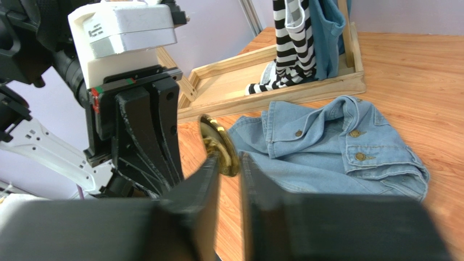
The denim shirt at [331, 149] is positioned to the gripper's right.
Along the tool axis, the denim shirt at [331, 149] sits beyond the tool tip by 18.2 centimetres.
